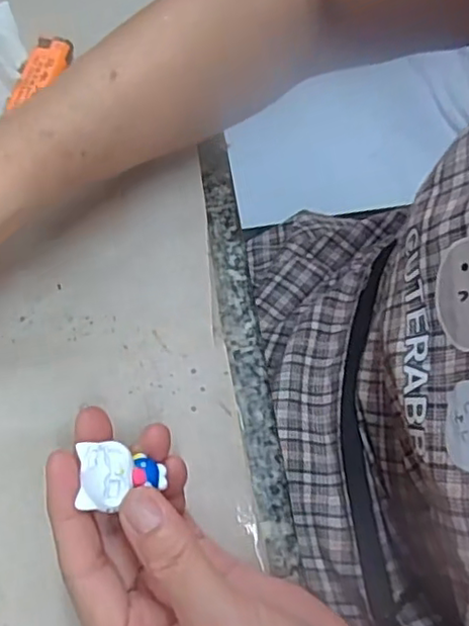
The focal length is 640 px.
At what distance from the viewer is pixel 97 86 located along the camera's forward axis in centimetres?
29.4

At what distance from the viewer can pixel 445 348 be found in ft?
0.869

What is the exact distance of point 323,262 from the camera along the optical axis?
467 mm

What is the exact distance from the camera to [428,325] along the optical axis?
275 millimetres

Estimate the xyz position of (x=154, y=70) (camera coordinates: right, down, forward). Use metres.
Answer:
(-0.040, -0.119, 0.304)

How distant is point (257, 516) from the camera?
0.301 metres

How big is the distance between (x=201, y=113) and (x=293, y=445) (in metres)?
0.193

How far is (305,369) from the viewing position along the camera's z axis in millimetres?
398

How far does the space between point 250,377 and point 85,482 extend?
11.8 cm

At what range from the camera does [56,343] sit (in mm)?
321

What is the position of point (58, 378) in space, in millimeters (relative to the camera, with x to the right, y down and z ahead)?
(-89, 32, 310)

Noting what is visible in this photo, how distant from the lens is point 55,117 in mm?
286

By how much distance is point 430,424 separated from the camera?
263mm

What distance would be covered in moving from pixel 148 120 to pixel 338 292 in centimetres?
17.2

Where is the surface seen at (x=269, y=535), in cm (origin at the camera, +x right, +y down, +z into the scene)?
(1.4, 10.1, 29.9)
